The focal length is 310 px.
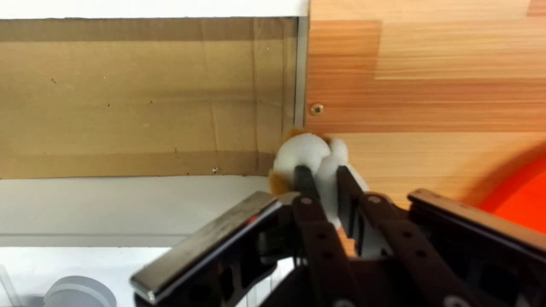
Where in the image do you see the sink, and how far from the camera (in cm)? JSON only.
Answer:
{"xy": [128, 209], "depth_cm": 27.1}

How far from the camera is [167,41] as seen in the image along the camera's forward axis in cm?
25.0

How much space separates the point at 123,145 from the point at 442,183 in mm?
270

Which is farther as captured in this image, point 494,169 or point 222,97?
point 222,97

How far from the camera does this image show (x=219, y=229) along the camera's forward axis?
0.107 metres

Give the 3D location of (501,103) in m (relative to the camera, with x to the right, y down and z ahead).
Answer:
(0.129, -0.029, 0.177)

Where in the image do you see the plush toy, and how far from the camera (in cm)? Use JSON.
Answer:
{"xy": [304, 149], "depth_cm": 17.2}

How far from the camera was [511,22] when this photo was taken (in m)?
0.158

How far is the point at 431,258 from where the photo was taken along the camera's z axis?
86 millimetres

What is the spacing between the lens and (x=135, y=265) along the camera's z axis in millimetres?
236

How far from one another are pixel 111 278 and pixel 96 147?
0.411 feet

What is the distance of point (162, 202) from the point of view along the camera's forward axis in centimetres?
28.1

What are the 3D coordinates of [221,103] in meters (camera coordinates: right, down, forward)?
(-0.046, -0.045, 0.277)

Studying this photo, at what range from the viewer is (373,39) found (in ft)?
0.533

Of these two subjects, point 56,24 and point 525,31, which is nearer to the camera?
point 525,31

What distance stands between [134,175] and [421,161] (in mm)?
261

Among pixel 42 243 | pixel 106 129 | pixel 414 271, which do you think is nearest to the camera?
pixel 414 271

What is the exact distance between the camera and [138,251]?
0.231 meters

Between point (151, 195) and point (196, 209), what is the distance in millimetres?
50
